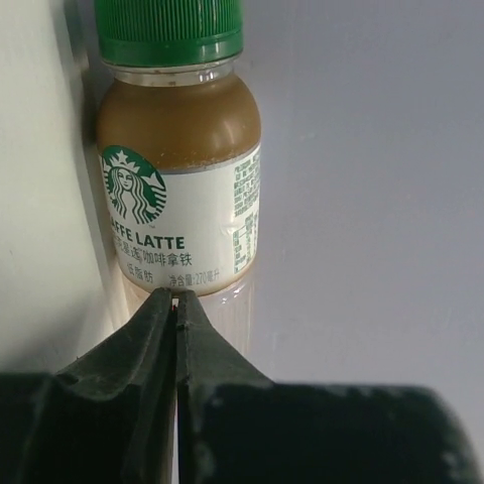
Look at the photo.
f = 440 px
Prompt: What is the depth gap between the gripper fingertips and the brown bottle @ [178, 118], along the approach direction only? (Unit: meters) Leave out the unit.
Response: 0.022

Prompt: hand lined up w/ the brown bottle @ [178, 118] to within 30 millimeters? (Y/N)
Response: N

